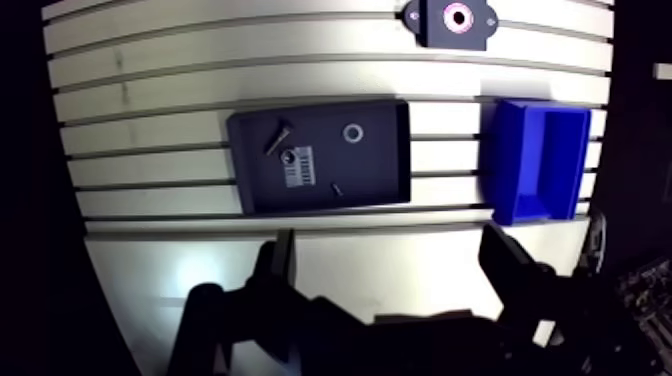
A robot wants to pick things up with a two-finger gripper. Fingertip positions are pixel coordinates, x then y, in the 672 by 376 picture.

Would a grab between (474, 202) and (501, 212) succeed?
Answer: No

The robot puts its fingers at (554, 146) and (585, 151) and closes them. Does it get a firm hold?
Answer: Yes

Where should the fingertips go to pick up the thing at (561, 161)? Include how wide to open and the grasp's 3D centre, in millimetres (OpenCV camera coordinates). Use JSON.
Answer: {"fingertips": [[542, 114], [544, 92]], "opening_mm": 28, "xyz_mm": [269, -107, 401]}

